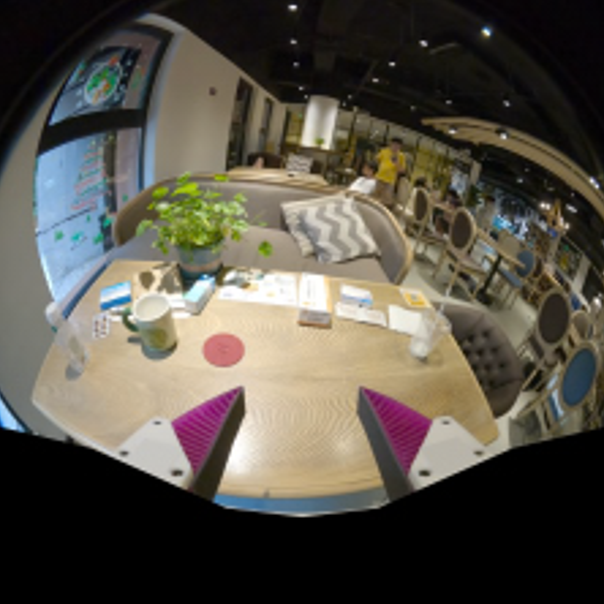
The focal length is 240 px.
Give a pixel on the red round coaster, and its distance along the optical axis in feet. Answer: (224, 349), 1.5 feet
what is distance of the long wooden table at pixel (297, 379) to the camera
Report lengths in feet. Answer: 1.5
At which pixel can you see a white cup, and how far away, in feet? Answer: (423, 333), 1.7 feet
The point at (300, 224) to the point at (469, 202), how far? Report lengths in feet. Answer: 19.8
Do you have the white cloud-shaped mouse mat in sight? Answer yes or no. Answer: No.
Let me know the depth of the potted green plant at pixel (194, 221). Report lengths in feet. Answer: 1.7
Range to the point at (355, 238)? Report lengths in feet. Answer: 4.4
